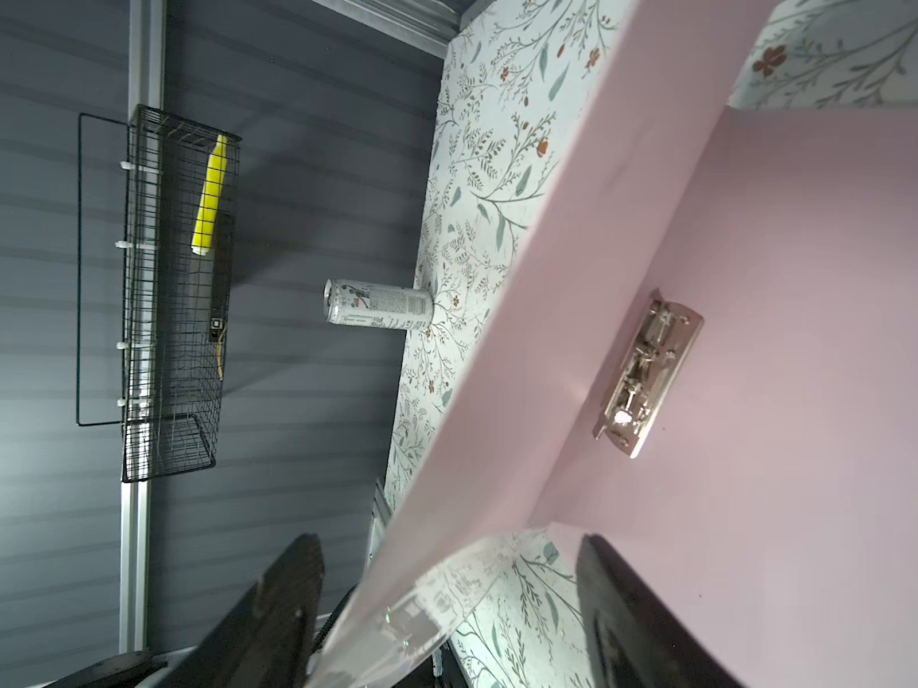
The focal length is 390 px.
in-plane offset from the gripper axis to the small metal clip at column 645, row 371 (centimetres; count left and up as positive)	(-12.5, -4.2)
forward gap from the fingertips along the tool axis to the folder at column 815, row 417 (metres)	0.076
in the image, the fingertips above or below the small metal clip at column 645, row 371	below
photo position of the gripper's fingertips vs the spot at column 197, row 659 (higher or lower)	higher
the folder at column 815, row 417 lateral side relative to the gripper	right
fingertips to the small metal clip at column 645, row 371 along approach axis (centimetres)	14.6
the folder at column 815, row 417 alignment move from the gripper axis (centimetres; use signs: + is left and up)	(-16.5, -2.2)
